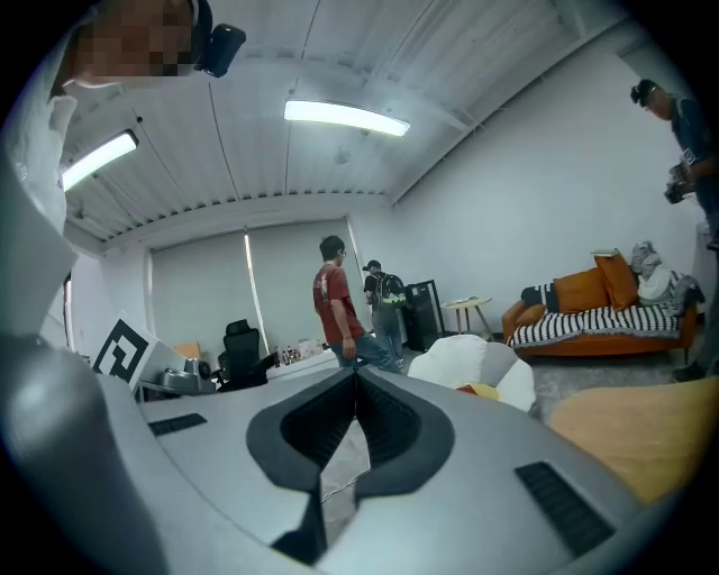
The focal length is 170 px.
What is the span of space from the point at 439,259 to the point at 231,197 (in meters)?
3.454

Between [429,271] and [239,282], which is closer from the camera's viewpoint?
[239,282]

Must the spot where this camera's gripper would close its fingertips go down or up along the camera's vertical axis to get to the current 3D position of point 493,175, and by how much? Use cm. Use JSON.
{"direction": "up", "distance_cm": 141.8}

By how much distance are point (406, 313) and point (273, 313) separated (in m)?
2.106

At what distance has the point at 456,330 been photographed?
8.477ft

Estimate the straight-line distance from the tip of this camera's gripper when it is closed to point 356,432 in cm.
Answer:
162.4

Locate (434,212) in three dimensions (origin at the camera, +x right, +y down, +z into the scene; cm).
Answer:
(128.3, -120.9, 257.1)

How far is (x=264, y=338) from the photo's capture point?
232.8 cm

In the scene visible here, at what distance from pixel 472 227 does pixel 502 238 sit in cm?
46.5

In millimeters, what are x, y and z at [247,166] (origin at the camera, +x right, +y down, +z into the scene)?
(-1360, -1471, 1637)

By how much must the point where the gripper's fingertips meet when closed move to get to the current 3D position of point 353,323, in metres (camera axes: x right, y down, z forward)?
(-0.025, 0.256, 1.217)

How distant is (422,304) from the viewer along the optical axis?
241.4 cm

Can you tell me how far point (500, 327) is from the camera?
1.881 m

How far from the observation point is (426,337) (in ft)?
7.779

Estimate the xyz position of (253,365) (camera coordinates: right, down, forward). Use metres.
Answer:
(-1.282, 0.994, 1.790)

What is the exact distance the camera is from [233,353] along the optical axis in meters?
1.734

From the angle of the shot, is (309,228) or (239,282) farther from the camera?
(309,228)

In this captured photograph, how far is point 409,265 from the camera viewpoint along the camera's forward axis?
10.562 feet

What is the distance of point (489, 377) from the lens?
3.104 ft

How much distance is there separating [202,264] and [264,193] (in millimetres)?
1474

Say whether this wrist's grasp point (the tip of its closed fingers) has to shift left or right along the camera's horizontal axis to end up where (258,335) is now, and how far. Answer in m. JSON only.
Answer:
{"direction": "left", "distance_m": 1.268}

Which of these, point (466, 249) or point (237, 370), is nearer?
point (237, 370)

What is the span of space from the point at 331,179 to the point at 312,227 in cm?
87.7

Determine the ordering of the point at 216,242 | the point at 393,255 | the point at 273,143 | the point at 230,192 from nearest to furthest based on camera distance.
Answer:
the point at 273,143
the point at 230,192
the point at 216,242
the point at 393,255

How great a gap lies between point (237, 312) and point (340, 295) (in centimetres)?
196.4

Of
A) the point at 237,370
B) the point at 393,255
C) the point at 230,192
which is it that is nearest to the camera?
the point at 237,370

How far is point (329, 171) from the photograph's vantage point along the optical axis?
2210 millimetres
